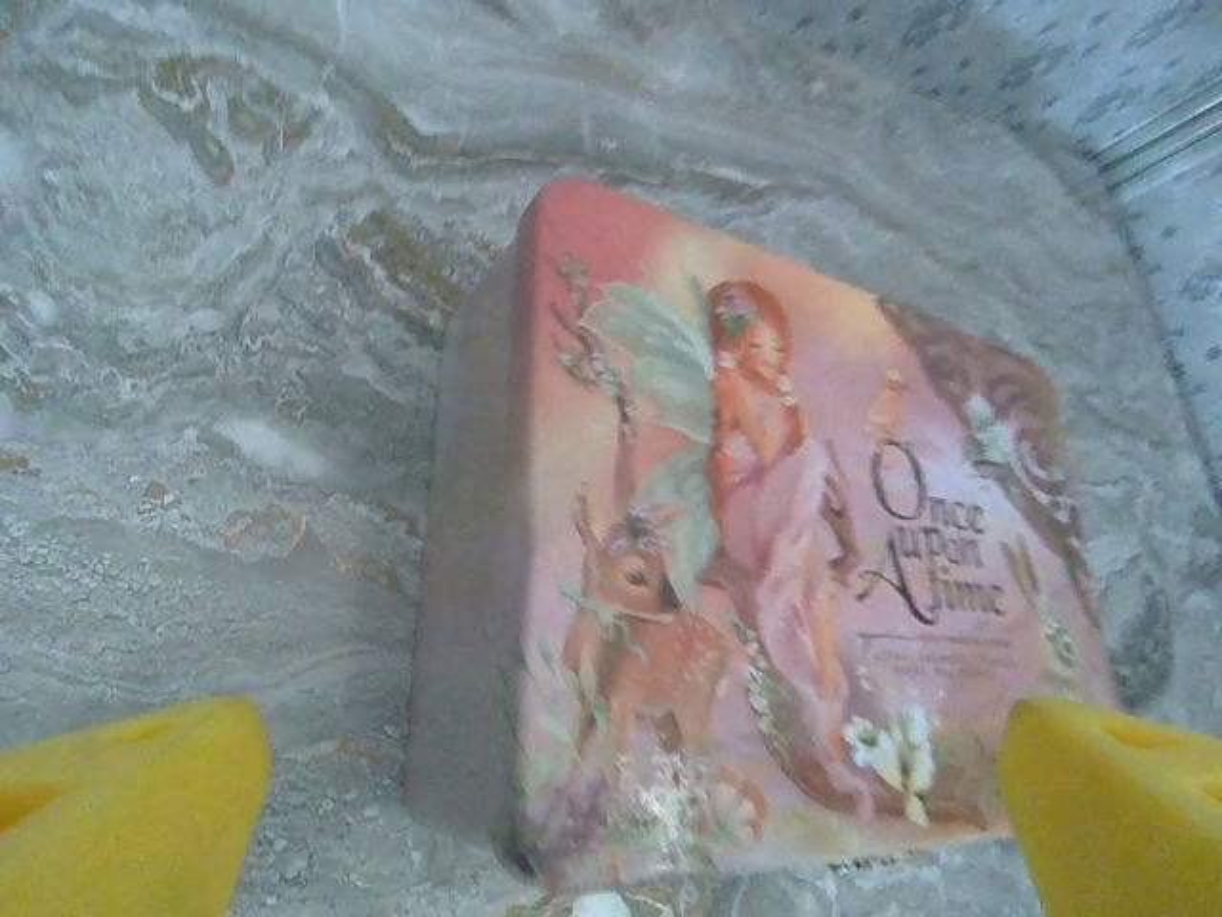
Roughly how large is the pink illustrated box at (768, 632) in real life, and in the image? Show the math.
Real size ≈ 17.8 cm
Edge pixels: (746, 869), (804, 268)
Apparent size = √((804 - 746)² + (869 - 268)²) = 604 px
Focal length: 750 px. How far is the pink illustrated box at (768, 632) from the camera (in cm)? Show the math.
Depth = focal length · real size / apparent size = 750 · 17.8 / 604 = 22.1 cm
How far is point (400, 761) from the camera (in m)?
0.224
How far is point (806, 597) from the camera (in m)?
0.210
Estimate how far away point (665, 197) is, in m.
0.346
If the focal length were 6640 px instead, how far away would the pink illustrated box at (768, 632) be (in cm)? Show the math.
Depth = focal length · real size / apparent size = 6640 · 17.8 / 604 = 195.7 cm
